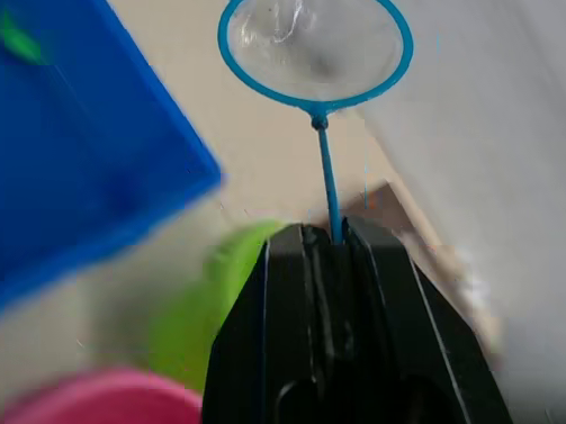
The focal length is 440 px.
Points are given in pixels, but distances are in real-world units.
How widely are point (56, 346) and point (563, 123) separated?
0.606 meters

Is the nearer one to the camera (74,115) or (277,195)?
(74,115)

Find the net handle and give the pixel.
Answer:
(329,178)

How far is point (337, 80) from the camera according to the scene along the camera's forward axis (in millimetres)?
164

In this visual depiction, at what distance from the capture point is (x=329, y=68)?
6.55 inches

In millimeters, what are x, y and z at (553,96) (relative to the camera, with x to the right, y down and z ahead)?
(347, -148, 545)

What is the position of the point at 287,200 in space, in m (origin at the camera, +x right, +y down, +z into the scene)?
(0.004, -0.011, 0.427)

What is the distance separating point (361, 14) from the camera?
0.174 metres

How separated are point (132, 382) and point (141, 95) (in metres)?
0.165

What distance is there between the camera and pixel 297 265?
7.1cm

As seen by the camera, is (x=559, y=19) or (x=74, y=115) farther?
(x=559, y=19)

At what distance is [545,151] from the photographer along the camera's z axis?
57.7 cm

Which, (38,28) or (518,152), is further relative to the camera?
(518,152)

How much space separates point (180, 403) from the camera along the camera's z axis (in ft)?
0.621

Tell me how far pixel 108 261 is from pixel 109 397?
108mm

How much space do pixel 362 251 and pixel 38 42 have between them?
0.965 ft

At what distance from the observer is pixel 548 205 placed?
0.604 m

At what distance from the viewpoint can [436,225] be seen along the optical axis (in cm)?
64.0
